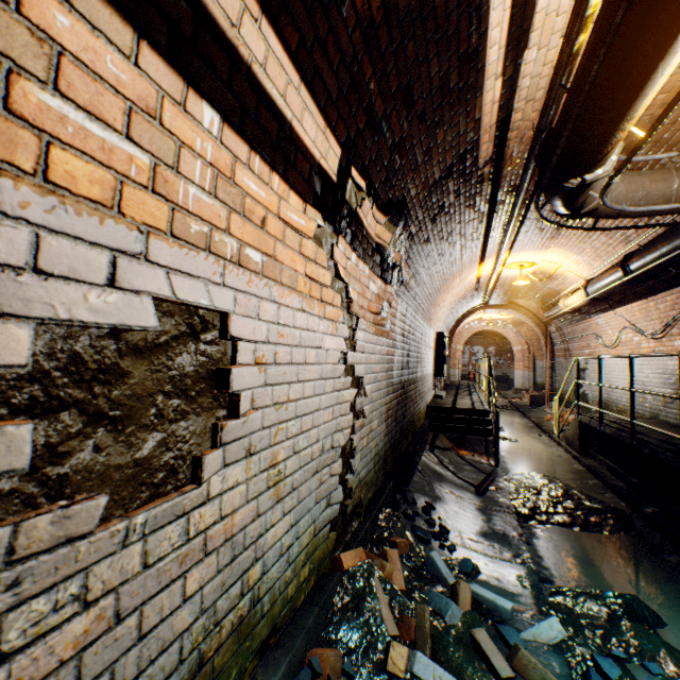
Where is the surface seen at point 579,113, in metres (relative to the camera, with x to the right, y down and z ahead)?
(1.43, -1.35, 2.03)

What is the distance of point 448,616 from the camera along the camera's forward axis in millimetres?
2225

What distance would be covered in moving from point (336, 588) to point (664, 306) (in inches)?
314

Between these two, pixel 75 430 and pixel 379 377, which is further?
pixel 379 377

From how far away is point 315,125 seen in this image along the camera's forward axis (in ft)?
5.52

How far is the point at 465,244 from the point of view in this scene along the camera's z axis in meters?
6.74

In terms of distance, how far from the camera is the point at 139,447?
898 millimetres

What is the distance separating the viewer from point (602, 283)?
6.90 metres

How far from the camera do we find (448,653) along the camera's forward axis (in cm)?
202

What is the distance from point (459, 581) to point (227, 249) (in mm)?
2782

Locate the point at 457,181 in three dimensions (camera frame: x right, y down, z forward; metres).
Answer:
(1.45, -1.96, 4.19)

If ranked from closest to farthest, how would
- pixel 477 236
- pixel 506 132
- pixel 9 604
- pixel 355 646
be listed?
1. pixel 9 604
2. pixel 355 646
3. pixel 506 132
4. pixel 477 236

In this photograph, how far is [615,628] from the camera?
2.57 m

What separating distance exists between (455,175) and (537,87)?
3.42 feet

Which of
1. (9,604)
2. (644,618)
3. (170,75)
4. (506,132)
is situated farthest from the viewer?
(506,132)

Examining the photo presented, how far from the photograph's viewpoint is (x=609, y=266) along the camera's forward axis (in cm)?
752

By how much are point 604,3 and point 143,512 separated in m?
2.86

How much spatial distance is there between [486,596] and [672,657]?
122 cm

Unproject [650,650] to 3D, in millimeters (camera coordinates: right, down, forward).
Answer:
(2173, 2173, 2377)

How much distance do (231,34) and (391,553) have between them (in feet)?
10.2

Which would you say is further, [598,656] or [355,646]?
[598,656]

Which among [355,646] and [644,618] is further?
[644,618]

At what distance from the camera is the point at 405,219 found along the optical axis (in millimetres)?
3410
